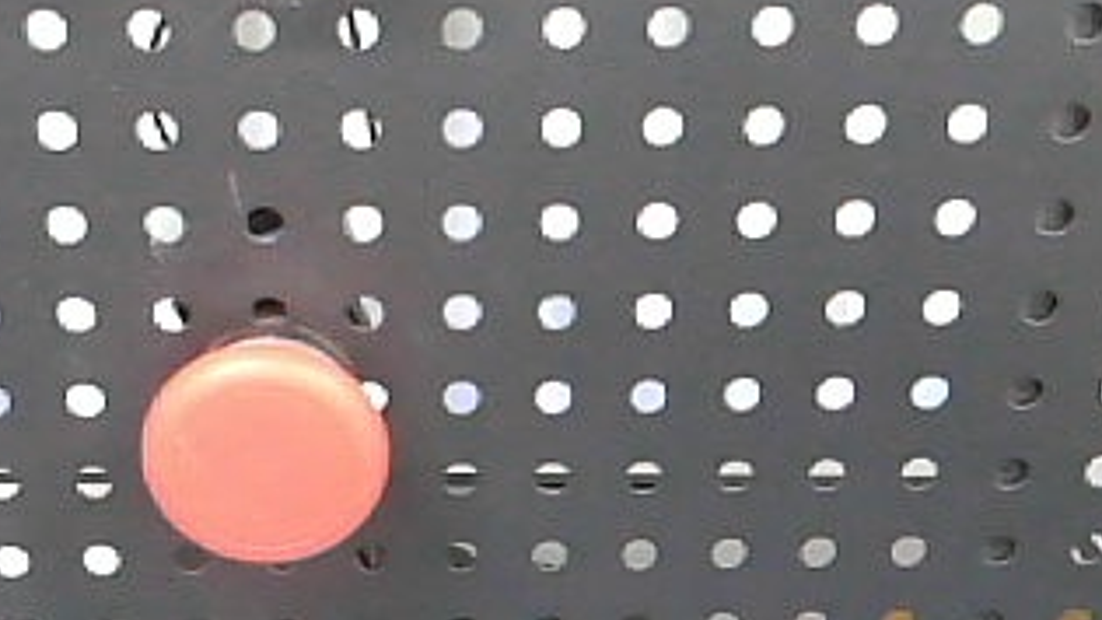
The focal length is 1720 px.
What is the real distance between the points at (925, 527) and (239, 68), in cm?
14.2
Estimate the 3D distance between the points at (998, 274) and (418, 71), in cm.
10.1
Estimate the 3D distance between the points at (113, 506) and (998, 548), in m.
0.156
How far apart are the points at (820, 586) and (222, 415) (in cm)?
11.4
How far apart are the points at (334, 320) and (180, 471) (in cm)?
3.6
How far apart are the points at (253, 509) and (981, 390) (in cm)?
12.3
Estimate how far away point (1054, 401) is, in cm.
29.4
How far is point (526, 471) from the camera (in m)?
0.296
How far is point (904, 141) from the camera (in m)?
0.271
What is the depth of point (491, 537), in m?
0.301
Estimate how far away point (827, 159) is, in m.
0.271
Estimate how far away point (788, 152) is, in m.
0.271
